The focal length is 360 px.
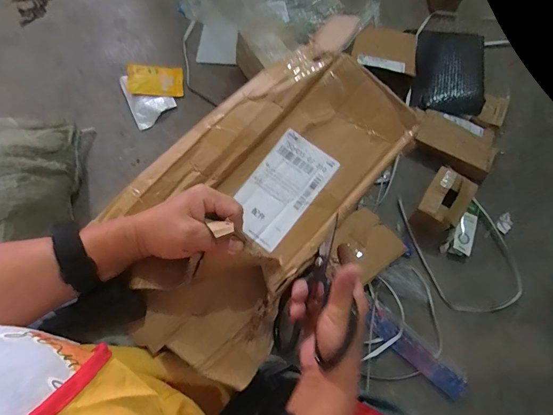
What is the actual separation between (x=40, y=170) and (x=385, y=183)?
81.5 centimetres

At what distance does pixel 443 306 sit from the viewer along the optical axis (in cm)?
83.8

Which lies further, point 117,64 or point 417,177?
point 117,64

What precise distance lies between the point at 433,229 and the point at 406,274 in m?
0.14

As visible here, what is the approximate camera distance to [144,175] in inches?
16.36

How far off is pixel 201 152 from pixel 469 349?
75.7 centimetres

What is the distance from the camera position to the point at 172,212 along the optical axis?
34.1 centimetres

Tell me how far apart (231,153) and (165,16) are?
106.4 centimetres

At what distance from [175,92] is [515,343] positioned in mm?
1094

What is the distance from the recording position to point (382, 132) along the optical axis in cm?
41.7

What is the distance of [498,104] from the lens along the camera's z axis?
1025mm

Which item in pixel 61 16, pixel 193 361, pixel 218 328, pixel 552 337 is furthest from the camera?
pixel 61 16

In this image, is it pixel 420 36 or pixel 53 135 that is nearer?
pixel 53 135

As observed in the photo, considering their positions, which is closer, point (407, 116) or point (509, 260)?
point (407, 116)

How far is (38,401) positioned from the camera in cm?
18.2

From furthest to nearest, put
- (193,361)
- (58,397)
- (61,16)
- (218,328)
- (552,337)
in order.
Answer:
(61,16) → (552,337) → (218,328) → (193,361) → (58,397)

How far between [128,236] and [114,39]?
1.03m

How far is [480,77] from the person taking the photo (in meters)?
1.05

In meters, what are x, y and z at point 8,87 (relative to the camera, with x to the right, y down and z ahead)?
(-0.825, -0.371, 1.108)

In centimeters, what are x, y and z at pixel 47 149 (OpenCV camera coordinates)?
(-52.6, -13.3, 82.6)

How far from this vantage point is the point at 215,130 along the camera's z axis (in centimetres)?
42.4

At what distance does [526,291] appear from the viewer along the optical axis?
0.86 m

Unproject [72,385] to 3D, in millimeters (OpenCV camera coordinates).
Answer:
(-115, 100, 202)
